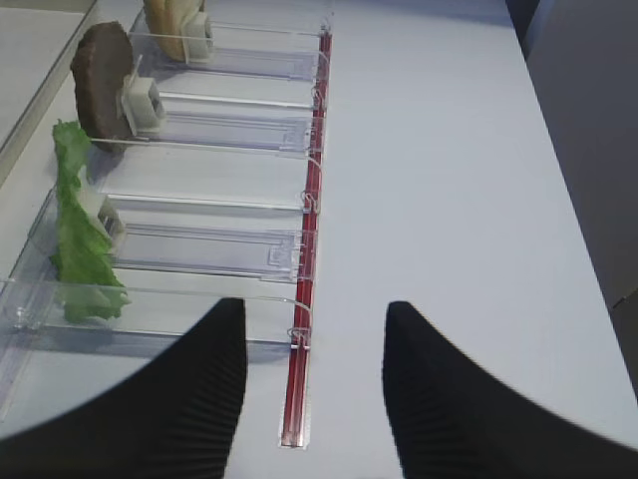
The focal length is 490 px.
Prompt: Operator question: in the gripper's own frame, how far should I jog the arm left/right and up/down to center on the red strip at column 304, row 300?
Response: left by 1.0 cm, then down by 9.5 cm

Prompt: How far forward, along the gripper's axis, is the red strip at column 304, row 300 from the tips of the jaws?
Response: 17.3 cm

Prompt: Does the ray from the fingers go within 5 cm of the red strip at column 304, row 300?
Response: nope

